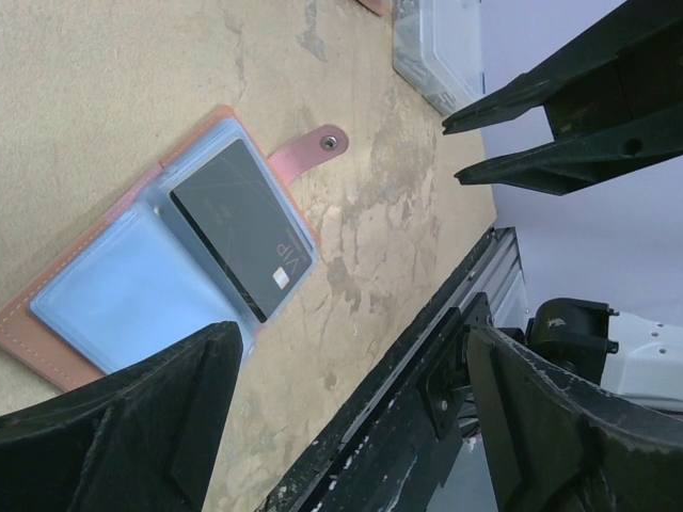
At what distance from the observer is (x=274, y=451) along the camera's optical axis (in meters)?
0.272

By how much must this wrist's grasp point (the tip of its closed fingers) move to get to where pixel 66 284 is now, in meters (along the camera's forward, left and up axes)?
(0.031, 0.106, 0.015)

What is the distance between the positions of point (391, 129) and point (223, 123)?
211 mm

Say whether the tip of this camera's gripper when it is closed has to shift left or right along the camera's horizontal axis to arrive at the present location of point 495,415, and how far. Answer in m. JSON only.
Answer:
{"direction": "right", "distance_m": 0.036}

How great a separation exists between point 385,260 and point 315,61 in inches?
6.59

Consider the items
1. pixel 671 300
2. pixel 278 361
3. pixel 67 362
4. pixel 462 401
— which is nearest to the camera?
pixel 67 362

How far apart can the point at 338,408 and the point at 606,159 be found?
0.231 m

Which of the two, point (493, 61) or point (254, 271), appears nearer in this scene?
point (254, 271)

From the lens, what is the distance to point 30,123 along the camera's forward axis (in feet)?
0.605

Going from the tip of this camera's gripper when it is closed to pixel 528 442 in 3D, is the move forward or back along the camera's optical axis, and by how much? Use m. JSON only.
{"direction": "back", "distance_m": 0.057}

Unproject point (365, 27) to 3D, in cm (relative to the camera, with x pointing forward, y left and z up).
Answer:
(39.6, -2.2, 19.8)

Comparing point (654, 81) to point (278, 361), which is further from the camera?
point (278, 361)

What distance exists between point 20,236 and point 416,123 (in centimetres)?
37.0

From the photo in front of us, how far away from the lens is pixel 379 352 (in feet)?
1.233

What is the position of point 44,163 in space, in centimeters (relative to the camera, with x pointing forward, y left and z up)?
(18.7, 11.5, 3.6)

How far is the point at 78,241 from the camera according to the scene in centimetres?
19.3

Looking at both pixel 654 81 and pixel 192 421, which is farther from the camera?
pixel 654 81

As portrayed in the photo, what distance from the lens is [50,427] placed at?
0.070 m

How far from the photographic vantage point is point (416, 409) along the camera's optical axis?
40.9 cm

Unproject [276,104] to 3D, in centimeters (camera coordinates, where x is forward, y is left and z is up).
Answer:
(29.8, 4.1, 9.7)

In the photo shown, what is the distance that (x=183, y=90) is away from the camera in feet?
0.791

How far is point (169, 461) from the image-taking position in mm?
101

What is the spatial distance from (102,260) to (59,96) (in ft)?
0.225

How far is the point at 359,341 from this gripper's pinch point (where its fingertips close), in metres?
0.208

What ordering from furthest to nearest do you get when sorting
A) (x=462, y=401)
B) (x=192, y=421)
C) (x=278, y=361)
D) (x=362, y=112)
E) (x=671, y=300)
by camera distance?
(x=671, y=300) > (x=462, y=401) > (x=362, y=112) > (x=278, y=361) > (x=192, y=421)

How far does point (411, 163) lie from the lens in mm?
449
